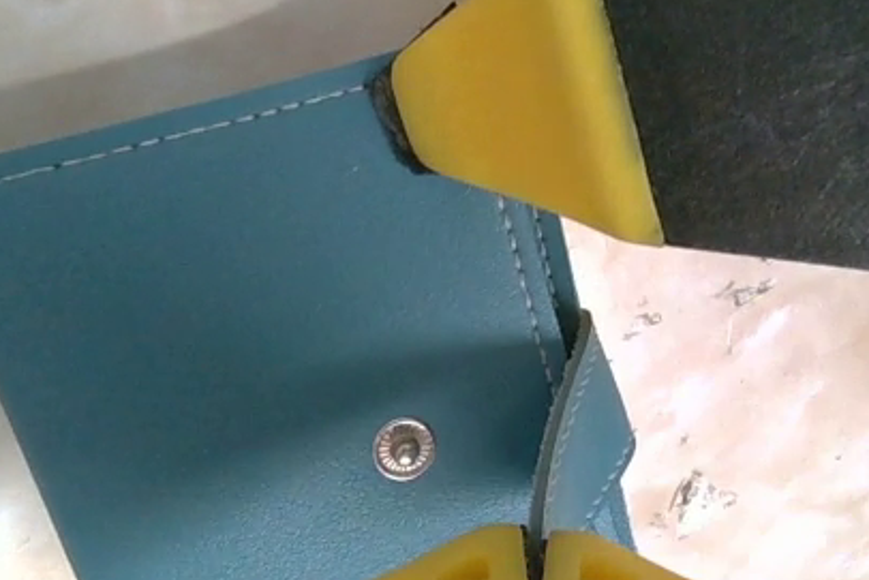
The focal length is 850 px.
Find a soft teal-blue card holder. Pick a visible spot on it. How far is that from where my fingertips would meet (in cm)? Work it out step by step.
Where the fingertips would meet: at (536, 575), depth ≈ 9.4 cm
Soft teal-blue card holder: at (208, 294), depth ≈ 11.0 cm
Forward = object depth - fingertip depth = 11.0 - 9.4 = 1.6 cm
Right of the fingertips ≈ -4.3 cm
Down from the fingertips ≈ -3.1 cm
Total distance = sqrt(forward^2 + right^2 + down^2) = sqrt(1.6^2 + (-4.3)^2 + (-3.1)^2) = 5.5 cm
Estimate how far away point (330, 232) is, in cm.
11.6
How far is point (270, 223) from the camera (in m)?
0.112
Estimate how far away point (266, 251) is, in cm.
11.2
